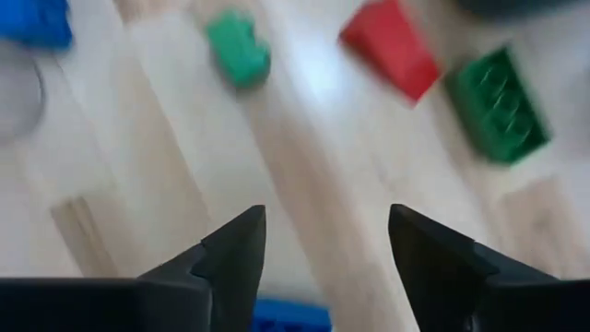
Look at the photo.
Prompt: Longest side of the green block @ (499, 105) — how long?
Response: about 6.5 cm

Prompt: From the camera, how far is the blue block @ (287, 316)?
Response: about 16.4 cm

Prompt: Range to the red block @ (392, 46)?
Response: about 16.5 cm

